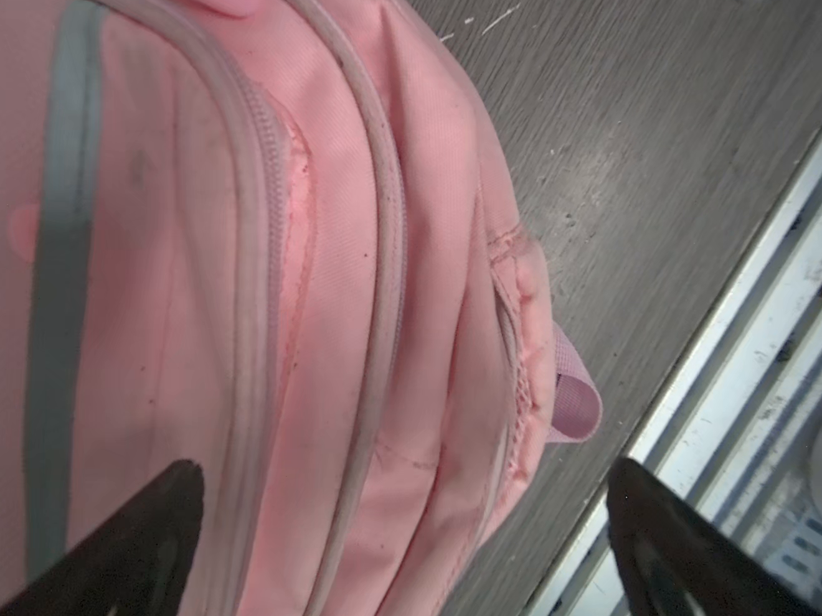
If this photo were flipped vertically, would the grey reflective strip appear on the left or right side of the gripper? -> left
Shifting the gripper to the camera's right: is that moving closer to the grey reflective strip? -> no
